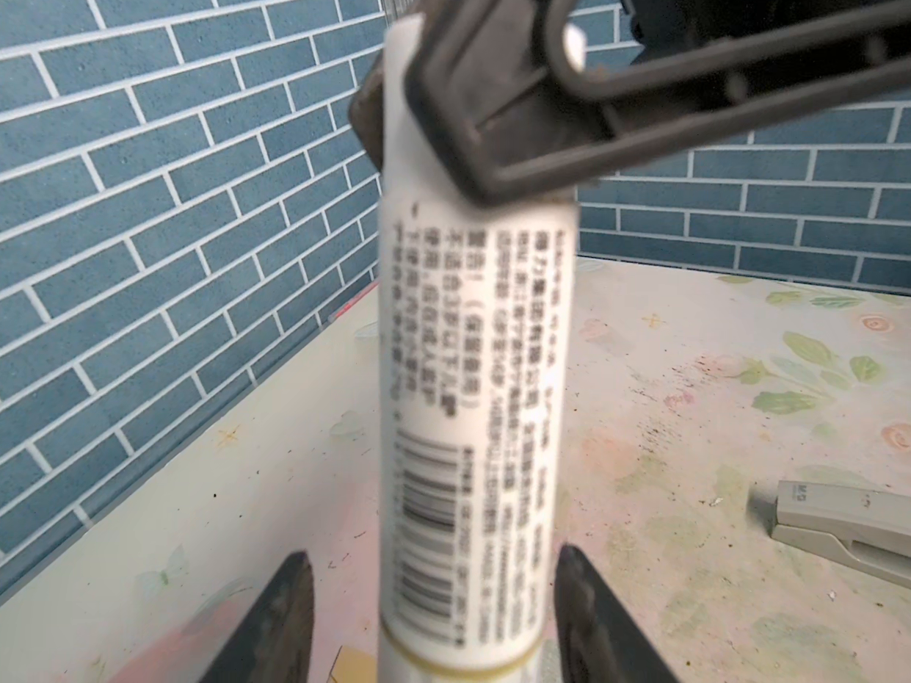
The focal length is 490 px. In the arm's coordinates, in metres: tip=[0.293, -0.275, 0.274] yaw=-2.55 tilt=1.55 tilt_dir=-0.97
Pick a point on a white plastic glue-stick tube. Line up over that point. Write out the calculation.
White plastic glue-stick tube: pixel (475, 268)
Where the gripper would land: (425, 570)
Gap right in the picture ≈ 0.017 m
Gap up in the picture ≈ -0.003 m
Picture right, in the arm's axes = (cos(yaw), sin(yaw)) = (cos(-2.55), sin(-2.55)) = (-0.830, -0.558)
Picture up, in the arm's axes = (-sin(yaw), cos(yaw)) = (0.558, -0.830)
Move = gap right * picture right + gap up * picture up = 0.017 * (-0.830, -0.558) + (-0.003) * (0.558, -0.830) = (-0.016, -0.007) m
Goal = tip + move = (0.293, -0.275) + (-0.016, -0.007) = (0.277, -0.282) m
Distance to move = sqrt((-0.016)^2 + (-0.007)^2) = 0.017 m
Lined up before the move (within 0.02 m)? 0.017 < 0.02, so yes
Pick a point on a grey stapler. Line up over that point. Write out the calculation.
Grey stapler: pixel (906, 540)
Where the gripper would land: (425, 570)
Gap right in the picture ≈ 0.256 m
Gap up in the picture ≈ 0.133 m
Picture right, in the arm's axes = (cos(yaw), sin(yaw)) = (cos(-2.55), sin(-2.55)) = (-0.830, -0.558)
Picture up, in the arm's axes = (-sin(yaw), cos(yaw)) = (0.558, -0.830)
Move = gap right * picture right + gap up * picture up = 0.256 * (-0.830, -0.558) + 0.133 * (0.558, -0.830) = (-0.138, -0.253) m
Goal = tip + move = (0.293, -0.275) + (-0.138, -0.253) = (0.155, -0.528) m
Distance to move = sqrt((-0.138)^2 + (-0.253)^2) = 0.288 m
Lined up before the move (within 0.02 m)? 0.288 >= 0.02, so no
